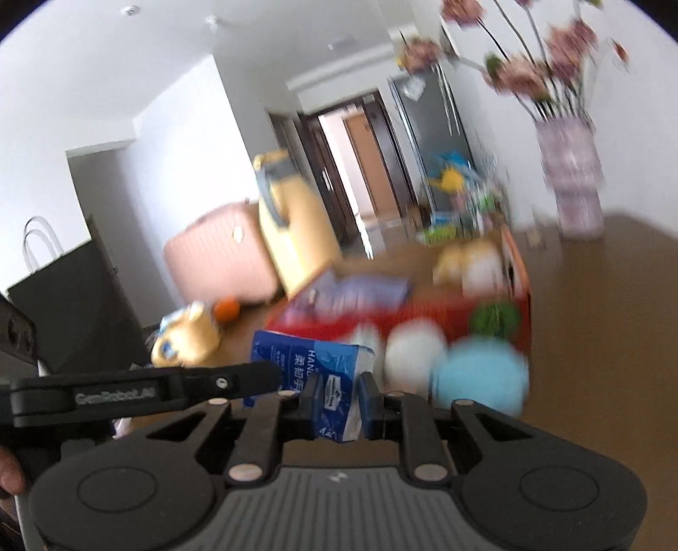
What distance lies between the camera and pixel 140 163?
2.937 meters

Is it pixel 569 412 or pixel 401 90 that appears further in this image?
pixel 401 90

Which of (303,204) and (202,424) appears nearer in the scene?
(202,424)

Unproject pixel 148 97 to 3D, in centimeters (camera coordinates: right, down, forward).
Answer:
(-210.8, -228.8, 244.0)

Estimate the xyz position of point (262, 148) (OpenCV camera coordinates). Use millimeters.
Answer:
(-813, -1639, 2965)

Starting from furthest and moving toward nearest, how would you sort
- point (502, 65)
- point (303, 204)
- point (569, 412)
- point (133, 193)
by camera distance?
point (133, 193) → point (303, 204) → point (502, 65) → point (569, 412)

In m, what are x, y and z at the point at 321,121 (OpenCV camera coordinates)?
(-0.297, -2.955, 4.473)

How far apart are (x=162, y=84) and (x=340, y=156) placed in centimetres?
304.7

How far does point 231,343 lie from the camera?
594mm

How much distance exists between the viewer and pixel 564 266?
0.412 metres

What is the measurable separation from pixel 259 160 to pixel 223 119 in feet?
8.741

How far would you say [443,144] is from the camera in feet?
8.794

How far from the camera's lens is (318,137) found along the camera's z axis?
14.070 feet

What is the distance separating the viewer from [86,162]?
3.041 m

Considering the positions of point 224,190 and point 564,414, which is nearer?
point 564,414

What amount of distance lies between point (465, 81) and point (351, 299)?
7.286ft

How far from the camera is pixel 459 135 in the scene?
2.583 m

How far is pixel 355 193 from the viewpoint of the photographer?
5.000 meters

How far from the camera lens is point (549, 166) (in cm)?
47.3

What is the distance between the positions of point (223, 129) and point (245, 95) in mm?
600

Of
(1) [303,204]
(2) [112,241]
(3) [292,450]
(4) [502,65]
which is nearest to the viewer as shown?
(3) [292,450]

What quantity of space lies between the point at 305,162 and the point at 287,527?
447.1 cm

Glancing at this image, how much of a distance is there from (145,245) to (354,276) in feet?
12.687
